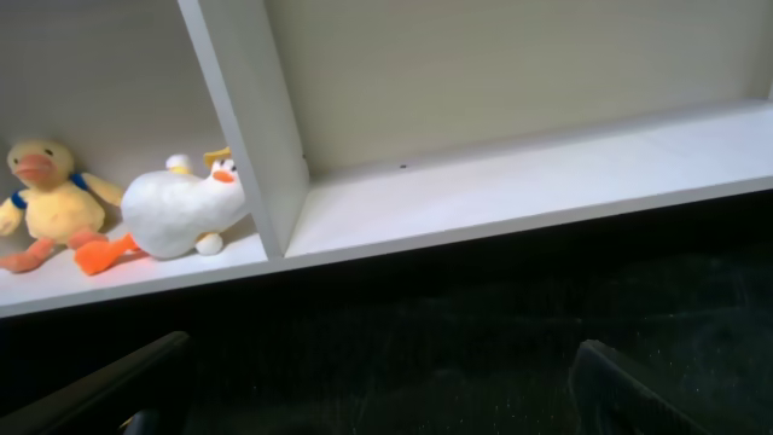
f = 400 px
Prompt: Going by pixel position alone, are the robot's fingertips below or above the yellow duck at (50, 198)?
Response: below

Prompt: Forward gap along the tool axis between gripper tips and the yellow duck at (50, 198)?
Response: approx. 0.27m

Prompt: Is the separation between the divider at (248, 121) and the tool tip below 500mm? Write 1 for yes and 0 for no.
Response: 1

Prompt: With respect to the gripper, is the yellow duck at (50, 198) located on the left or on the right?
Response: left

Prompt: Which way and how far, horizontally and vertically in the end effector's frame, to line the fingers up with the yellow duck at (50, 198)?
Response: 0.33m to the left; 0.09m down

